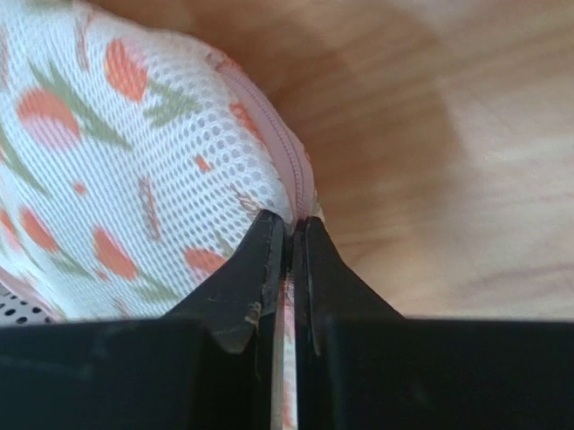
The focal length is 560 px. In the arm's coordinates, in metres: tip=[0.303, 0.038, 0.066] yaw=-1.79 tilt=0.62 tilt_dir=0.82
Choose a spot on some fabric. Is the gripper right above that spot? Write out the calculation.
Fabric: at (97, 147)
Spot straight below the gripper: (377, 137)
Error right in the picture ≈ -0.084 m
Error up in the picture ≈ -0.006 m
Picture right, in the arm's axes = (cos(yaw), sin(yaw)) = (cos(-1.79), sin(-1.79)) = (-0.217, -0.976)
Picture up, in the arm's axes = (-sin(yaw), cos(yaw)) = (0.976, -0.217)
Move = error right · picture right + error up · picture up = -0.084 · (-0.217, -0.976) + (-0.006) · (0.976, -0.217) = (0.012, 0.083) m
New position = tip + move = (0.303, 0.038) + (0.012, 0.083) = (0.315, 0.121) m
Length of the move = √(0.012² + 0.083²) = 0.084 m
Lined up (within 0.02 m)? 0.084 ≥ 0.02, so no
